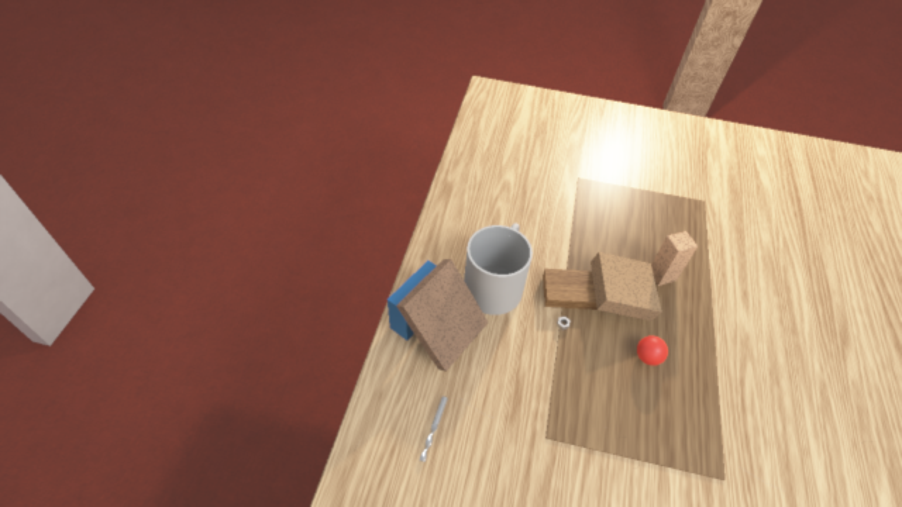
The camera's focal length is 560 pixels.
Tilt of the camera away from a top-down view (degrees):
38 deg
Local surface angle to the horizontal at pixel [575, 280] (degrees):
0 deg
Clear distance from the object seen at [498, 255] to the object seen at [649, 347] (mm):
173 mm
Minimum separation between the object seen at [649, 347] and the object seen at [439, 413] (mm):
266 mm
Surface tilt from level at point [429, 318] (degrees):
51 deg
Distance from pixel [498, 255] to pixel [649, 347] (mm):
247 mm
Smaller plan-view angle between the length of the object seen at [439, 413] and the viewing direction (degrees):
16 deg
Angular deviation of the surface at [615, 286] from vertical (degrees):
75 deg
